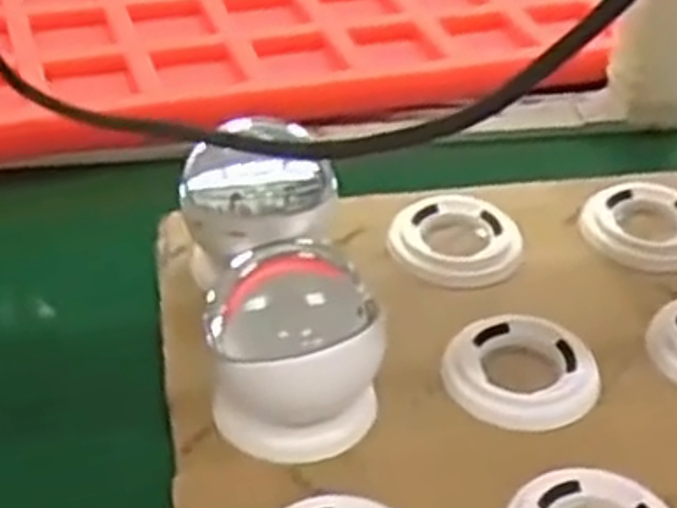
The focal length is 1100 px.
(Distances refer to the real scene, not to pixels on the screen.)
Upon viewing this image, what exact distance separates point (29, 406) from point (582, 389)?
10.76 inches

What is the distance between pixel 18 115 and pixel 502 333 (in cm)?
33.9

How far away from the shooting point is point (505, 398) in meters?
0.49

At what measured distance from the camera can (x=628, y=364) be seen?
52.4cm

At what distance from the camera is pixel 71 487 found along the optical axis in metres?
0.55

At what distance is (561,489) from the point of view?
0.45m

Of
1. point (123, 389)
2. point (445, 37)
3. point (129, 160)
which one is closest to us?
point (123, 389)

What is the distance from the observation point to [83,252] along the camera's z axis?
60.3 centimetres

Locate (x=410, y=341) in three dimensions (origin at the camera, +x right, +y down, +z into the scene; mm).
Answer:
(35, 43, 537)

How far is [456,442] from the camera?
0.48 m

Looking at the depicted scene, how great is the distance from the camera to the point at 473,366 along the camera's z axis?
51.0 cm

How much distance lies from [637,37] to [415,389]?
0.33 meters

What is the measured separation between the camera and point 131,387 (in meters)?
0.58

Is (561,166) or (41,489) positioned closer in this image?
(41,489)

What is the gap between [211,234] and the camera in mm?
543

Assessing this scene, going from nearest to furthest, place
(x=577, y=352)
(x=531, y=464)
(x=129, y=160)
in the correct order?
(x=531, y=464) → (x=577, y=352) → (x=129, y=160)

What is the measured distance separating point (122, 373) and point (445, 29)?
0.36 meters

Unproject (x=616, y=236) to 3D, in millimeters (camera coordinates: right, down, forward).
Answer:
(152, -10, 597)

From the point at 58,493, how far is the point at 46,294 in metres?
0.10

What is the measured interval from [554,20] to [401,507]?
46.2 centimetres

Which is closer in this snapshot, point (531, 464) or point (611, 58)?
point (531, 464)

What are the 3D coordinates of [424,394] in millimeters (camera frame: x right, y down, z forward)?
(40, 65, 504)
